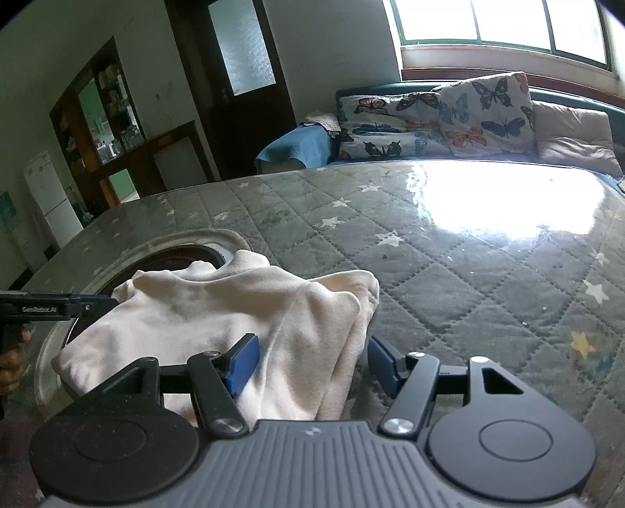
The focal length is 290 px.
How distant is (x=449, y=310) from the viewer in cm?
18.0

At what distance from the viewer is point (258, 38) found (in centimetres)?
178.0

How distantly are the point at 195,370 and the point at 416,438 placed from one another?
0.064 meters

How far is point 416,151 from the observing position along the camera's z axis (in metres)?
1.314

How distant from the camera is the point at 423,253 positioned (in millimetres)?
233

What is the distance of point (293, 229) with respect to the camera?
1.028 feet

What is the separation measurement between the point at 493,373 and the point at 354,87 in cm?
191.4

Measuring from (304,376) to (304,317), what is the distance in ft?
0.133

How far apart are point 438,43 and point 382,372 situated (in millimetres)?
2514

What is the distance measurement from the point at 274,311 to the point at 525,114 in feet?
5.624

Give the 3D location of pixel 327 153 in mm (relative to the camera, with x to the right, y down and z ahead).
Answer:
(66, -625, 1444)

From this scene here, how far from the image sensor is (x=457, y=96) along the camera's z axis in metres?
1.198

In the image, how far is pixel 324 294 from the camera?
0.562 ft

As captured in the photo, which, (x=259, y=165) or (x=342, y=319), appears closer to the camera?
(x=342, y=319)

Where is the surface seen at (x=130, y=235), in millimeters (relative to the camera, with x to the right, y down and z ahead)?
(-346, -64, 453)

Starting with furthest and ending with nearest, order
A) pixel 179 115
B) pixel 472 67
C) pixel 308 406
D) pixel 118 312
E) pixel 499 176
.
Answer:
pixel 179 115
pixel 472 67
pixel 499 176
pixel 118 312
pixel 308 406

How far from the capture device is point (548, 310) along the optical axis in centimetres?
15.2

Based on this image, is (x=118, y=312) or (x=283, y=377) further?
(x=118, y=312)

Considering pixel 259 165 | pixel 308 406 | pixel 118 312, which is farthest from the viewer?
pixel 259 165

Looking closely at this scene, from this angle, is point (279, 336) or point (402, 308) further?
point (402, 308)

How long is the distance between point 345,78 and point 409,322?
6.214ft

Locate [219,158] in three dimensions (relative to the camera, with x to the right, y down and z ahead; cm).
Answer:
(-84.5, -99.0, 229.6)

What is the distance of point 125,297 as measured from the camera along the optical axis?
0.836ft
